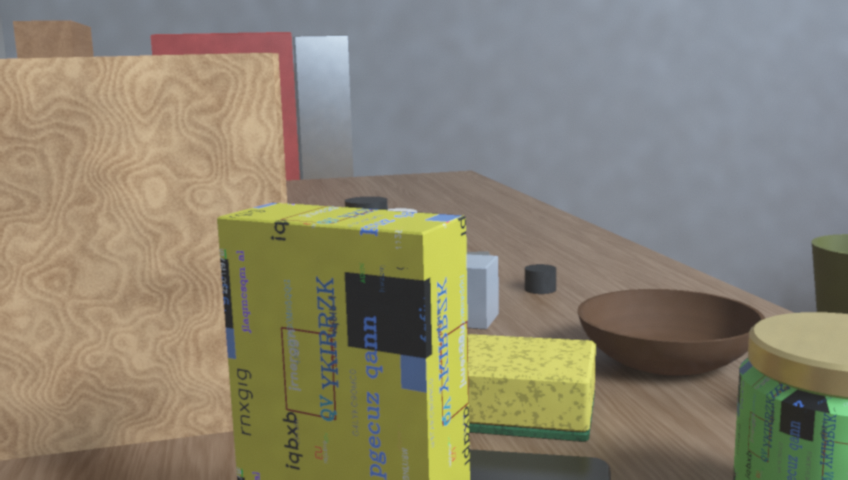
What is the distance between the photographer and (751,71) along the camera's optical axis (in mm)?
3597

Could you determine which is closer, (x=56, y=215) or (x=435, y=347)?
(x=435, y=347)

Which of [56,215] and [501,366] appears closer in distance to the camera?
[56,215]

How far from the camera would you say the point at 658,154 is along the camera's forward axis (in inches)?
148.49

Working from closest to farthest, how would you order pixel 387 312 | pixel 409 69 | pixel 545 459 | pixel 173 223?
pixel 387 312 < pixel 545 459 < pixel 173 223 < pixel 409 69

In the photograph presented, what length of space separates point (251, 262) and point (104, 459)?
22.8 centimetres

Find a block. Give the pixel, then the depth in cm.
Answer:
(52, 39), 58.4 cm

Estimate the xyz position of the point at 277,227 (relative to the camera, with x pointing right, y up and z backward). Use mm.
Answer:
(-59, 5, -338)

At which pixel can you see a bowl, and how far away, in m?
[669,323], 0.680 m

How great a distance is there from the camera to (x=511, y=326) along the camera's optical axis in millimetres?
728

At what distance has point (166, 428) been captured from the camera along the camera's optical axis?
0.523 meters

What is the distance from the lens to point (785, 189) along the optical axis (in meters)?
3.658

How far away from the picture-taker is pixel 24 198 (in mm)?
477

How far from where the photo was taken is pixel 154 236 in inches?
19.63

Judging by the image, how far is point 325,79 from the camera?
3.599m

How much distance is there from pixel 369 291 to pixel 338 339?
0.026 m

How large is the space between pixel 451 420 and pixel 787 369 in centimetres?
14.7

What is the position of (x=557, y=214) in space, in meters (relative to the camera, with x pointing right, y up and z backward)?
(0.196, 0.037, -1.238)

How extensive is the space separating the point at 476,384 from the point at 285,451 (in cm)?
17.9
